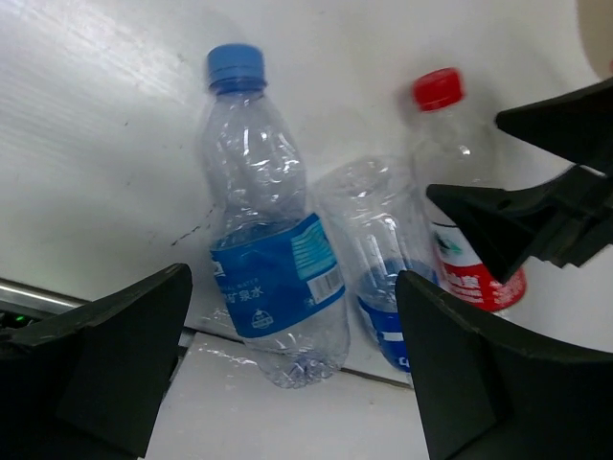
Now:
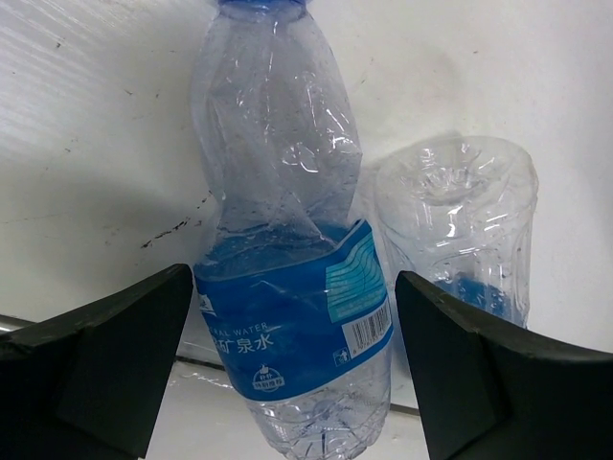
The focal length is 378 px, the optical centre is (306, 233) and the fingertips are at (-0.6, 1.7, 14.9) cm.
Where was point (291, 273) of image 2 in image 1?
[270, 242]
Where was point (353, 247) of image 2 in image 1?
[308, 227]
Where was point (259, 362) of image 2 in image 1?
[255, 307]
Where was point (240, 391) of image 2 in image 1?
[244, 334]
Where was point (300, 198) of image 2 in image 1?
[271, 198]
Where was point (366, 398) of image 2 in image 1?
[329, 335]
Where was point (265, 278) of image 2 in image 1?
[254, 247]
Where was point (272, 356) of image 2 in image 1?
[263, 302]
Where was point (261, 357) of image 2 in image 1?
[256, 303]
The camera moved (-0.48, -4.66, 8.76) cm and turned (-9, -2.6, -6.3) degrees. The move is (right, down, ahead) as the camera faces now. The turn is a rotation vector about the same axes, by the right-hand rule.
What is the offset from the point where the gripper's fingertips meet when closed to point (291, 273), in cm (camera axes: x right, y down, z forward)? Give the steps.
In image 1: (270, 242)
Lens distortion: small
Corrected for the turn = (270, 242) rotated by (9, 2.6, 6.3) degrees = (289, 179)
Parallax in y = 179 - 273 = -94 px
Pixels from centre = 179 - 233 = -54 px
Depth = (focal length * move down - pixels from centre * move ahead) / parallax = (378 * (-4.66) - (-54) * 8.76) / (-94) = (-1761.48 - (-473.04)) / (-94) = -1288.44 / (-94) = 13.7 cm
Right of the camera = (x - centre x) * depth / focal length = (291 - 306) * 13.7 / 378 = -0.5 cm
Down from the camera = (y - centre y) * depth / focal length = (273 - 233) * 13.7 / 378 = 1.4 cm
Offset = (right, down, depth) - fingertips = (-0.5, 1.4, 13.7) - (-0.6, 1.7, 14.9) = (0.1, -0.3, -1.2) cm
Between the fingers? maybe
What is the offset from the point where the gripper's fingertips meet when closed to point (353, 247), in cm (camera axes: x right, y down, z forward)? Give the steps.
In image 1: (308, 227)
Lens distortion: small
Corrected for the turn = (308, 227) rotated by (9, 2.6, 6.3) degrees = (329, 168)
Parallax in y = 168 - 247 = -79 px
Pixels from centre = 168 - 233 = -65 px
Depth = (focal length * move down - pixels from centre * move ahead) / parallax = (378 * (-4.66) - (-65) * 8.76) / (-79) = (-1761.48 - (-569.4)) / (-79) = -1192.08 / (-79) = 15.1 cm
Right of the camera = (x - centre x) * depth / focal length = (353 - 306) * 15.1 / 378 = 1.9 cm
Down from the camera = (y - centre y) * depth / focal length = (247 - 233) * 15.1 / 378 = 0.6 cm
Offset = (right, down, depth) - fingertips = (1.9, 0.6, 15.1) - (-0.6, 1.7, 14.9) = (2.5, -1.1, 0.2) cm
Between the fingers? maybe
